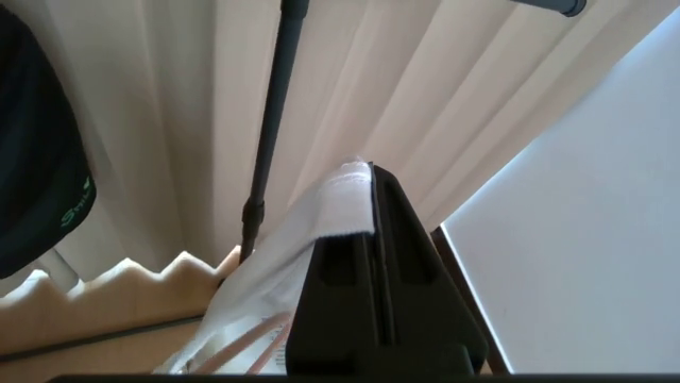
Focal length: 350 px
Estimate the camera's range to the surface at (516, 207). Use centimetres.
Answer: approx. 123.7 centimetres
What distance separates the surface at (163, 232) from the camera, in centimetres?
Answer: approx. 104.8 centimetres
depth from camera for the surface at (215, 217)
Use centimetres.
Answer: approx. 100.7 centimetres
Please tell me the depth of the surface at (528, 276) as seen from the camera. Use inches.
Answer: approx. 47.4 inches
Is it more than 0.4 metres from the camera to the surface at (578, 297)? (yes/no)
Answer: yes
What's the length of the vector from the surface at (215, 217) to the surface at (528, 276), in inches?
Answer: approx. 42.2 inches
